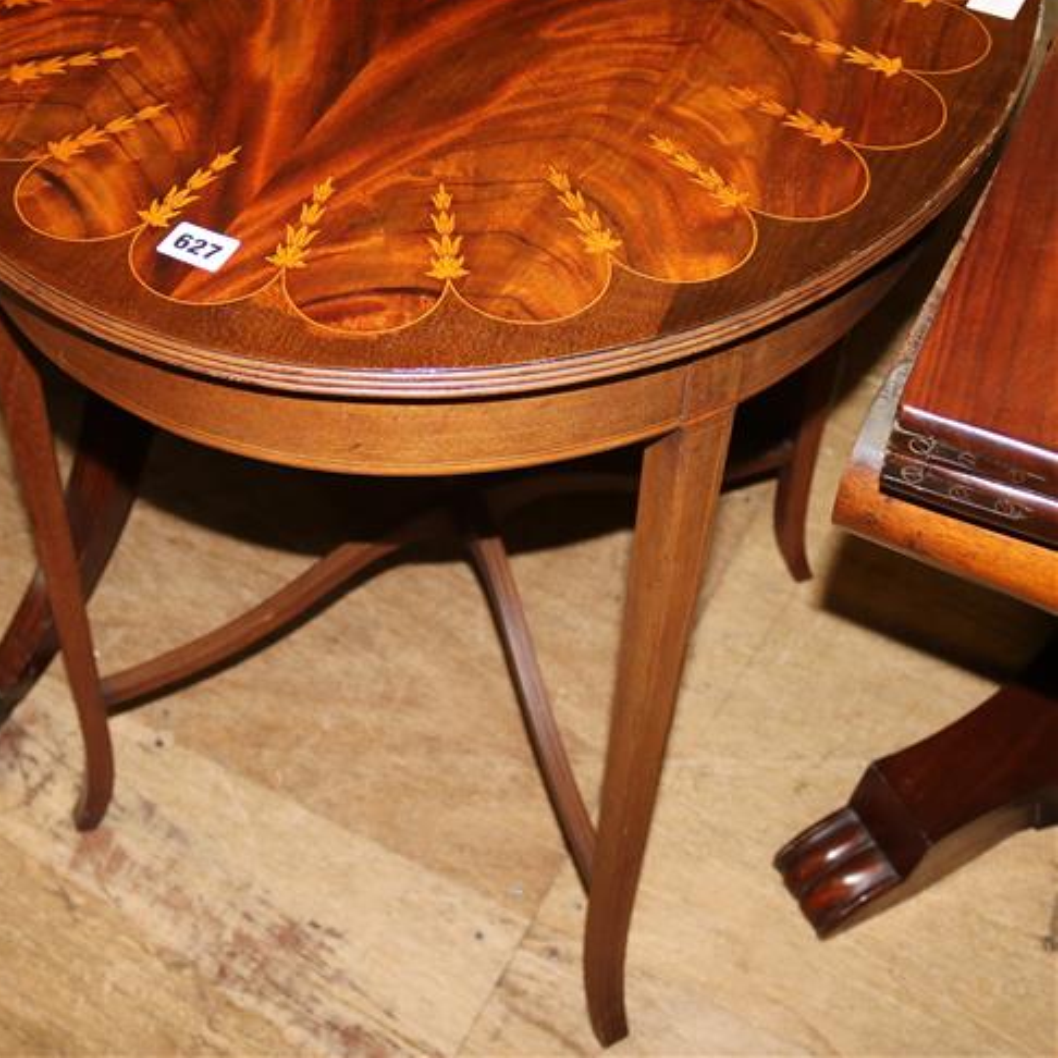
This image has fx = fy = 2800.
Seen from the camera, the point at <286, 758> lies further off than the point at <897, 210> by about 55 centimetres.
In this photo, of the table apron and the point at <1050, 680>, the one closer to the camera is the table apron.
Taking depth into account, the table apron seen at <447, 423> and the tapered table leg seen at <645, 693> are 29 centimetres apart.
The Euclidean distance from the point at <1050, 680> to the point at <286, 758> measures 58 centimetres.
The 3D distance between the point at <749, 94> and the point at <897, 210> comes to 13 centimetres.
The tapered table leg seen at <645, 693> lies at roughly 175 centimetres from the camera.
